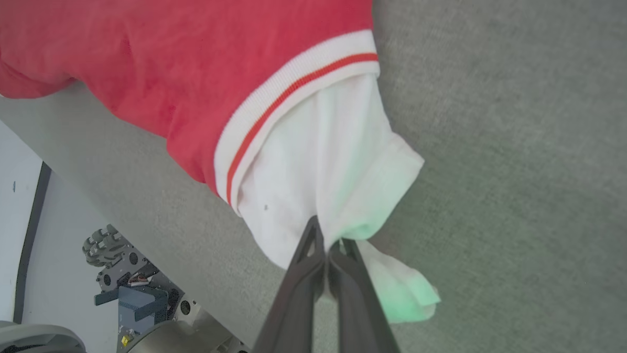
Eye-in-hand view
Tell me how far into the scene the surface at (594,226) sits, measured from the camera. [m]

Approximately 0.111m.

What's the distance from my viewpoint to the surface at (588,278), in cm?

Approximately 11.1cm.

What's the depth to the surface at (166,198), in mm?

Approximately 202mm.

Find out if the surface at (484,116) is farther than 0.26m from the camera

No.

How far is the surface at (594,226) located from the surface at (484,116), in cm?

Approximately 7.0cm.

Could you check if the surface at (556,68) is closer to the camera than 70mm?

No.

